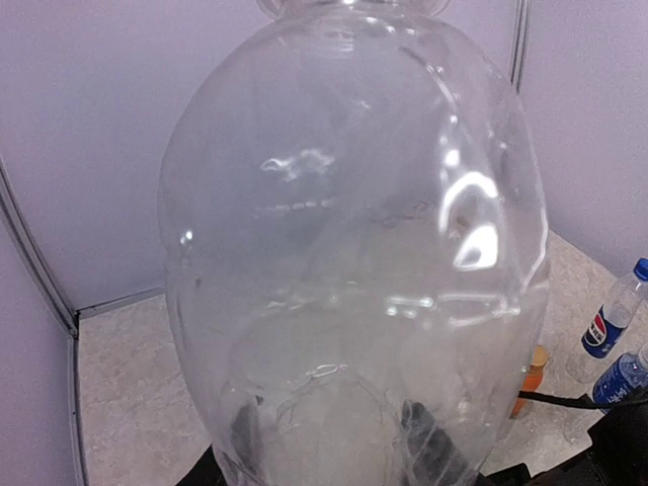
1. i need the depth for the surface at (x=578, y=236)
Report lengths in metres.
0.817 metres.
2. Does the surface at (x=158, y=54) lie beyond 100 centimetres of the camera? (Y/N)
N.
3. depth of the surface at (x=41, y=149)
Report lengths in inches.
16.8 inches.
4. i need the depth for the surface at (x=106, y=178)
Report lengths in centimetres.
51.7 centimetres.
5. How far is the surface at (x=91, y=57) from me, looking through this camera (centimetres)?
40.1 centimetres.
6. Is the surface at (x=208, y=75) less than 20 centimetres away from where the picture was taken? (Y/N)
N.
